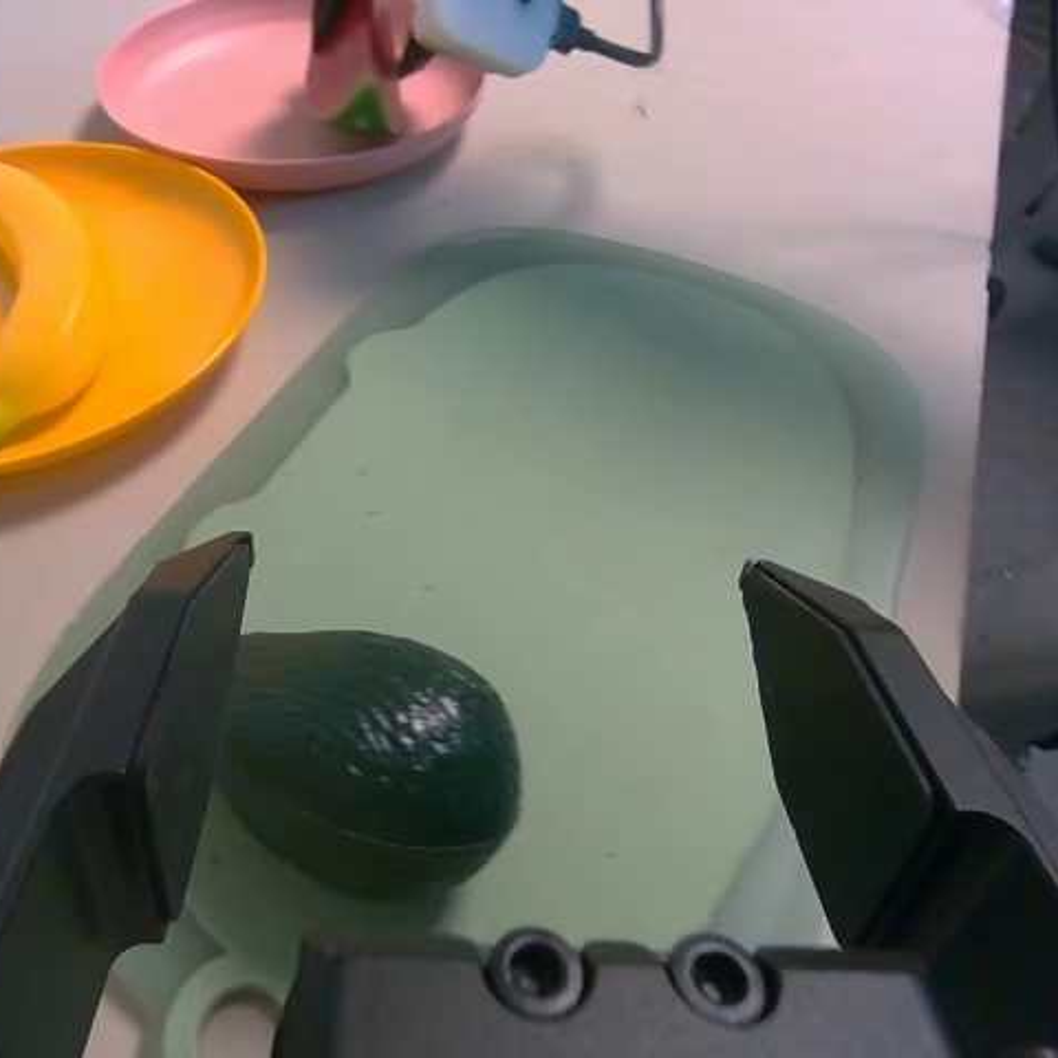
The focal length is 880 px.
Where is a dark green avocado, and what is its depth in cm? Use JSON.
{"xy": [369, 765], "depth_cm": 17.9}
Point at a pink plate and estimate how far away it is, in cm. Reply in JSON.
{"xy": [201, 82], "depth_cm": 45.4}
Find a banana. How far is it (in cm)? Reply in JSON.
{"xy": [56, 336], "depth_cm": 31.8}
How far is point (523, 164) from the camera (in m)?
0.427
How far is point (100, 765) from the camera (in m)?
0.079
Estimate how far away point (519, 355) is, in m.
0.342
